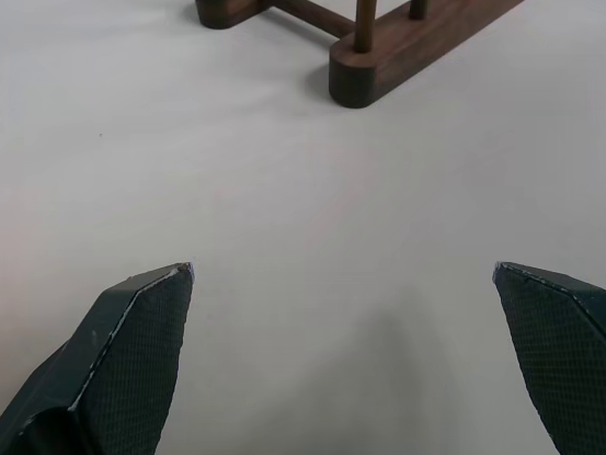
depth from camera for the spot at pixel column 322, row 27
About 21.0 cm.

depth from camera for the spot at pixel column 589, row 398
About 6.7 cm.

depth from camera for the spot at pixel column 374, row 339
About 11.8 cm.

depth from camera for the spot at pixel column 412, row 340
About 11.7 cm.

